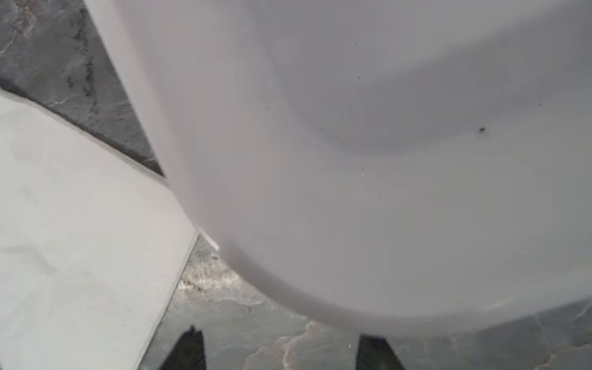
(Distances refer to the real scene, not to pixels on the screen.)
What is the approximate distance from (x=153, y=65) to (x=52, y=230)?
11.4 cm

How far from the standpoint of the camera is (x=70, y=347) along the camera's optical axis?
0.181m

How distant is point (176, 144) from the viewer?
0.275ft

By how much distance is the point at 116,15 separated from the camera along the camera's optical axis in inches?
3.02

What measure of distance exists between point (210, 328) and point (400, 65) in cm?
11.8

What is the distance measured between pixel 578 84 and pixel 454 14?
4.4cm

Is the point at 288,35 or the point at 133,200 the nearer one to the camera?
the point at 288,35

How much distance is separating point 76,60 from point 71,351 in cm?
11.2

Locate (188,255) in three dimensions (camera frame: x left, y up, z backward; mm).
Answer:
(41, -24, -165)

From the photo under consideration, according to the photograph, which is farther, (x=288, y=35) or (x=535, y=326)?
(x=535, y=326)

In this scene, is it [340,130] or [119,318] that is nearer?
[340,130]

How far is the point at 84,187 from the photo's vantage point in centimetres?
16.0

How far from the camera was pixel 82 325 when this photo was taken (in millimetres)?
178

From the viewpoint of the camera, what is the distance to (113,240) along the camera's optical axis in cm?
16.5

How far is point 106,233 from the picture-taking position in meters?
0.164

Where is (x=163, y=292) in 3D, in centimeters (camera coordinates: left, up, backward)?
(5.2, -3.8, -17.0)

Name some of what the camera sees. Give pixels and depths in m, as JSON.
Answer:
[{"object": "napkin", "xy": [35, 208], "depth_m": 0.164}, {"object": "white tub", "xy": [452, 13], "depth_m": 0.131}]

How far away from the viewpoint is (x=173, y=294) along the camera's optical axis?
171 millimetres
